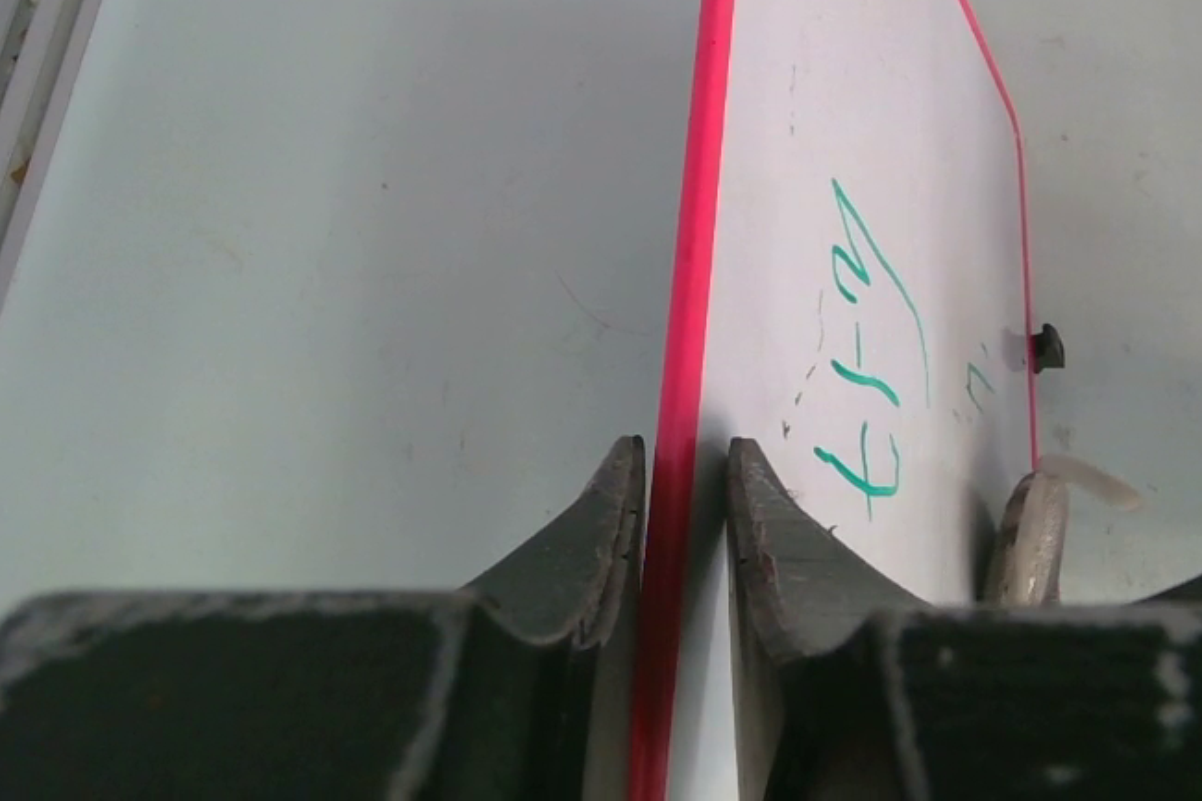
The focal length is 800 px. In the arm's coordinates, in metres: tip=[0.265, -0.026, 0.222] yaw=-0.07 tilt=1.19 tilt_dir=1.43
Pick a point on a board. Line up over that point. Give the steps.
Board: at (855, 200)
Spot straight below the gripper: (687, 453)
Gap right in the image ≈ 0.054 m
Gap up in the image ≈ 0.079 m
Image right, in the arm's axes = (cos(yaw), sin(yaw)) = (cos(-0.07), sin(-0.07)) = (0.998, -0.070)
Image up, in the arm's axes = (-sin(yaw), cos(yaw)) = (0.070, 0.998)
Move = gap right · image right + gap up · image up = 0.054 · (0.998, -0.070) + 0.079 · (0.070, 0.998) = (0.059, 0.075) m
Goal = tip + move = (0.265, -0.026) + (0.059, 0.075) = (0.324, 0.049) m
Distance to move = √(0.059² + 0.075²) = 0.095 m
Already lined up (within 0.02 m)? 0.095 ≥ 0.02, so no
